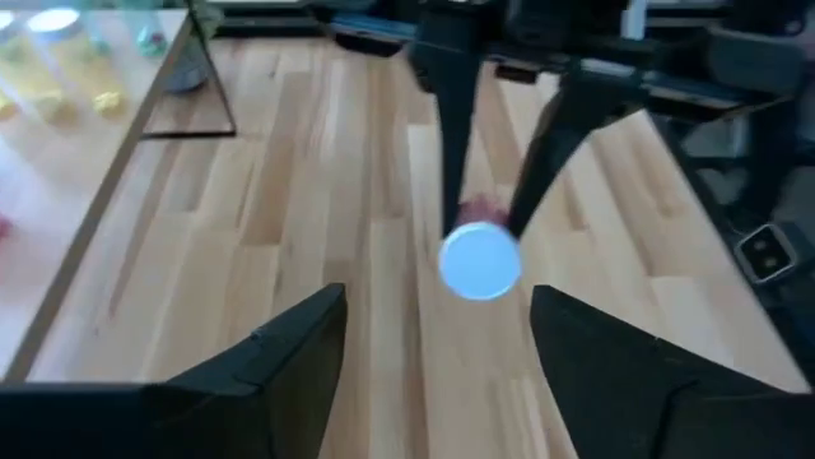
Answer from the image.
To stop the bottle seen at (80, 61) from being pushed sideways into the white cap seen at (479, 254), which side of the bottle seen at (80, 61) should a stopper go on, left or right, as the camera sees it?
Right.
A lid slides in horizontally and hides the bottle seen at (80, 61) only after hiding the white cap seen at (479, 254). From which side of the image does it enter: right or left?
Right.
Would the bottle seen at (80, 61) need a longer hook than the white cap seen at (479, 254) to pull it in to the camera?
Yes.
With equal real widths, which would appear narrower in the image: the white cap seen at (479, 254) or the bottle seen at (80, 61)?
The bottle.
